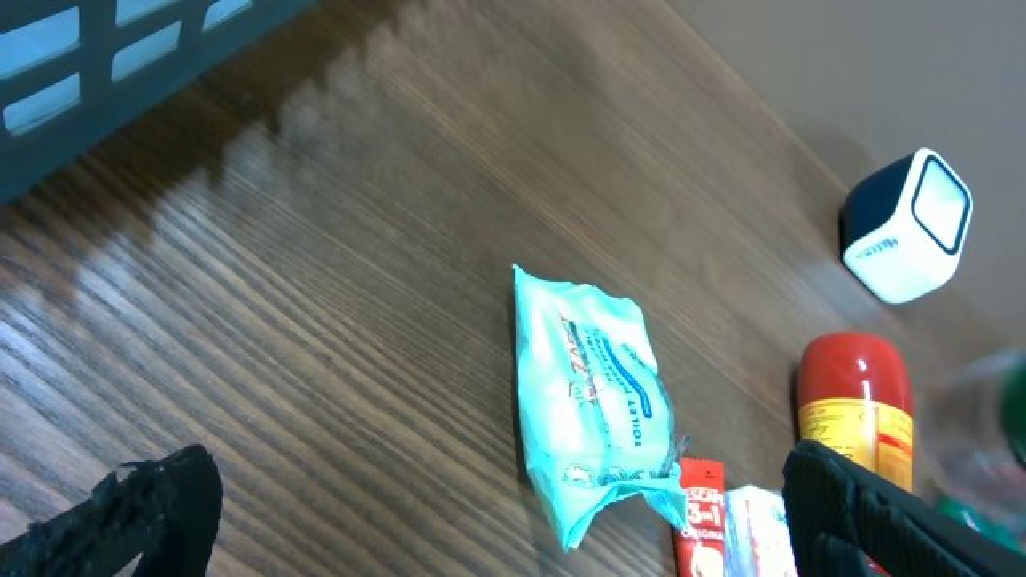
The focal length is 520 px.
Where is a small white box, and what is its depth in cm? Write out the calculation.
Pixel: (906, 213)
Opposite edges: (877, 171), (937, 286)
Span in the image = sqrt((937 - 877)^2 + (286 - 171)^2) = 130 px
Physical span: about 12.4 cm
Distance from the camera = focal length * physical span / span in the image = 520 * 12.4 / 130 = 49.6 cm
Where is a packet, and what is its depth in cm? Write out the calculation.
Pixel: (597, 411)
Opposite edges: (520, 411), (663, 389)
Span in the image = sqrt((663 - 520)^2 + (411 - 389)^2) = 145 px
Physical span: about 6.2 cm
Distance from the camera = focal length * physical span / span in the image = 520 * 6.2 / 145 = 22.2 cm
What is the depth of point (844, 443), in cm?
30.0
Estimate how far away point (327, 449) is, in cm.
18.3
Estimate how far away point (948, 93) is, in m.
0.506
